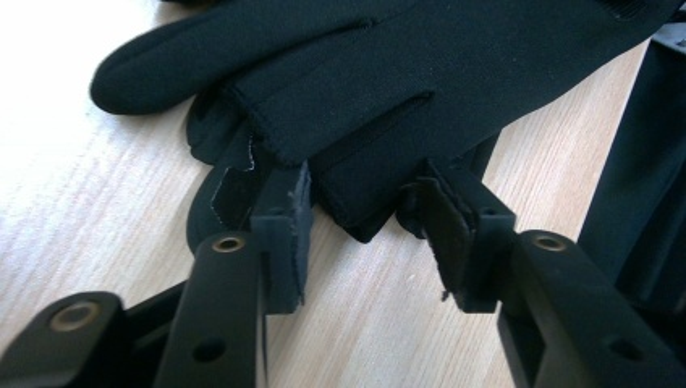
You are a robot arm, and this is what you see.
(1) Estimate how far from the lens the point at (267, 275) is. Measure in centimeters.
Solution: 7.6
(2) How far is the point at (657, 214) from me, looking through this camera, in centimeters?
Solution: 18.7
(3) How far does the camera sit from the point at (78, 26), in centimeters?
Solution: 10.4
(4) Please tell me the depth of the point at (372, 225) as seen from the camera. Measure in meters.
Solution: 0.116
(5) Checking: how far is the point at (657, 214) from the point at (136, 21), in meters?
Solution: 0.256
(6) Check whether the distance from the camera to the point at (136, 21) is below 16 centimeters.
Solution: yes
